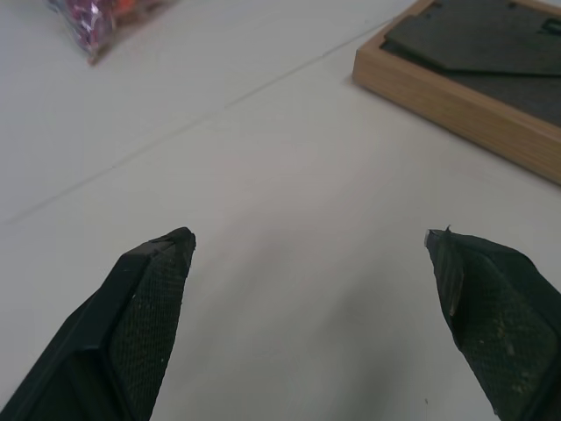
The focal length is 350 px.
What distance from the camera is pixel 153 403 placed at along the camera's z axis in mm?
72

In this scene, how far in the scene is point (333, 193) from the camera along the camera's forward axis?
181 mm

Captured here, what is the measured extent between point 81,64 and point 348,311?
0.833 feet

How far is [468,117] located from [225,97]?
14.8 centimetres

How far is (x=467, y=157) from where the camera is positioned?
0.199m

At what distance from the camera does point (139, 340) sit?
6.7 cm

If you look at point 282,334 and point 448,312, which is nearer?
point 448,312

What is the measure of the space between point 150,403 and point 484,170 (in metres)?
0.198

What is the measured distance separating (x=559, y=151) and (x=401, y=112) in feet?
0.282

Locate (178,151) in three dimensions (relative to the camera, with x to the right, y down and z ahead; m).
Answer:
(-0.060, -0.036, 0.204)

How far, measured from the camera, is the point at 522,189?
186 millimetres

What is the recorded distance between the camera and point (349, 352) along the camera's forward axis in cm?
13.2

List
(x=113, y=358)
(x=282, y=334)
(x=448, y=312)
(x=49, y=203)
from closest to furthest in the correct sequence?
(x=113, y=358) → (x=448, y=312) → (x=282, y=334) → (x=49, y=203)

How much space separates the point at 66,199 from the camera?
0.188 metres

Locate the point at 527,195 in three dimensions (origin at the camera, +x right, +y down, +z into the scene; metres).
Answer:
(0.134, -0.009, 0.184)

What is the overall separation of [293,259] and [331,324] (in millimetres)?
33

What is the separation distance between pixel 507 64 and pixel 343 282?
0.546ft

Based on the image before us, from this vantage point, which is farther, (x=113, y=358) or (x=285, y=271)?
(x=285, y=271)

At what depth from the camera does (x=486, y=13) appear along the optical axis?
0.227 m

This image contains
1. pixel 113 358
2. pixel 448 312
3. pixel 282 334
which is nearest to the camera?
pixel 113 358

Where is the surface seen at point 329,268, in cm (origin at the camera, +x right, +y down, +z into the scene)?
(2.1, 2.5, 15.2)

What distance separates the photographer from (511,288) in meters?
0.065

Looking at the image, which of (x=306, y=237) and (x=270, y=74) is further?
(x=270, y=74)
